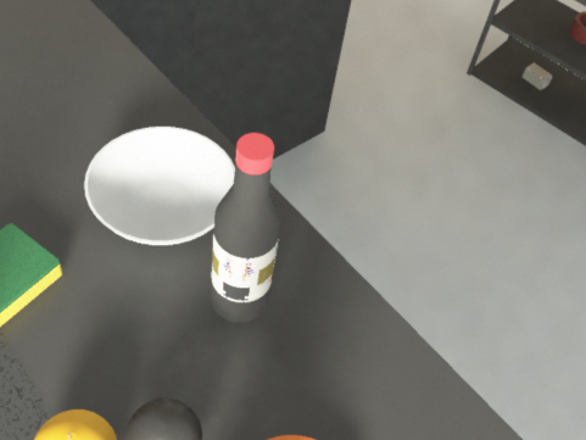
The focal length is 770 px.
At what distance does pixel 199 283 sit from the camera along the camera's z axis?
0.810m

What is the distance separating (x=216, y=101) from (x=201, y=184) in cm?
96.8

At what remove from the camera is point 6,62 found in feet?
3.200

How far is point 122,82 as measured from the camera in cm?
97.7

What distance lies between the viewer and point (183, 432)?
648 millimetres

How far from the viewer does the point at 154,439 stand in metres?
0.640

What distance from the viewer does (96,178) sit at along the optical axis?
33.11 inches

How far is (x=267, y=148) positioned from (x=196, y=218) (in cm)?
25.3

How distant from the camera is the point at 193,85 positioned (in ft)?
5.648

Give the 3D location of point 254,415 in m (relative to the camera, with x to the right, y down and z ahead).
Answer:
(-0.037, 0.183, 0.729)

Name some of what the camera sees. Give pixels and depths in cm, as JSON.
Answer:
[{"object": "bowl", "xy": [158, 184], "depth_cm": 87.8}]

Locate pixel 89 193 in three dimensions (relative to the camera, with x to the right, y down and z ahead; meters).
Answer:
(-0.215, -0.028, 0.817)

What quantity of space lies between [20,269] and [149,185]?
17.8 centimetres

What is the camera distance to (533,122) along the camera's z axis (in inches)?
94.32
